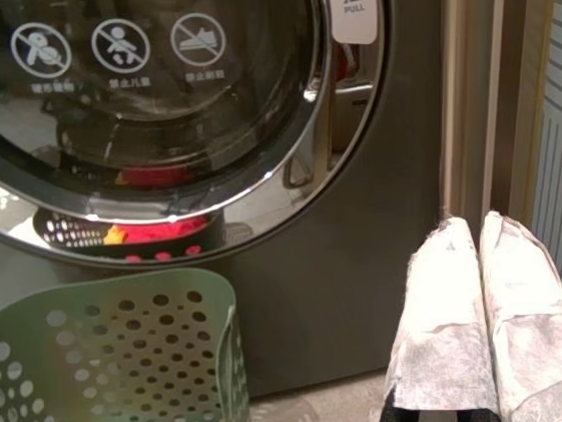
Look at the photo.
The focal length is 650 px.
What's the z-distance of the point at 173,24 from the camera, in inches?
Somewhere near 27.4in.
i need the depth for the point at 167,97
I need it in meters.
Roughly 0.732m from the viewpoint.
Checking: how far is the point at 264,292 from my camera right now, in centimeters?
Looks like 86.9cm.
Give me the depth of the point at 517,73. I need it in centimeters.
It's 32.2cm away.
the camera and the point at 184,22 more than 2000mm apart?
No
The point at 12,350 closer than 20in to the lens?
No
